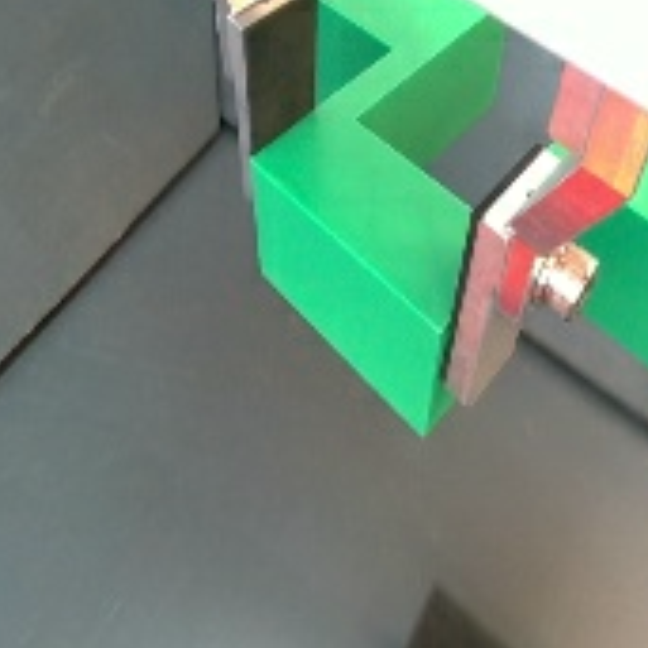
> what's the real distance the point at (5, 274) to the point at (327, 536)
Options: 19.7 inches | 9.1 inches
9.1 inches
> Pick the farther one: the point at (327, 536) or the point at (342, 305).
Options: the point at (342, 305) | the point at (327, 536)
the point at (327, 536)
> Can you measure the point at (104, 479) to the point at (342, 305)?
Options: 1.3 inches | 4.8 inches | 9.3 inches | 2.5 inches
9.3 inches
